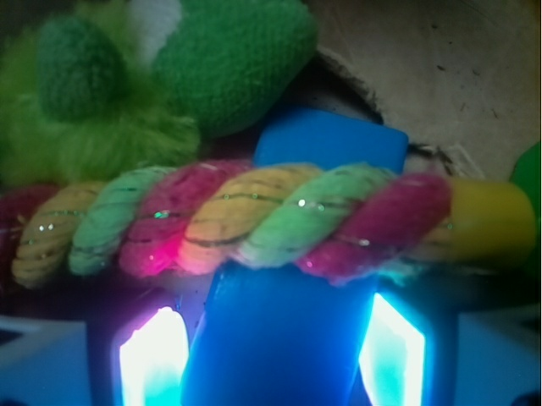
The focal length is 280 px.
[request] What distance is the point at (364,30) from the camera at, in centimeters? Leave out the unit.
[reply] 7.7
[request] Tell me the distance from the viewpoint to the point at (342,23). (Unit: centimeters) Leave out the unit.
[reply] 7.7
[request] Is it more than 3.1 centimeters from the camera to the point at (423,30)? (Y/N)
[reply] Y
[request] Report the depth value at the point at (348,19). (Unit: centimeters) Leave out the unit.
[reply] 7.7
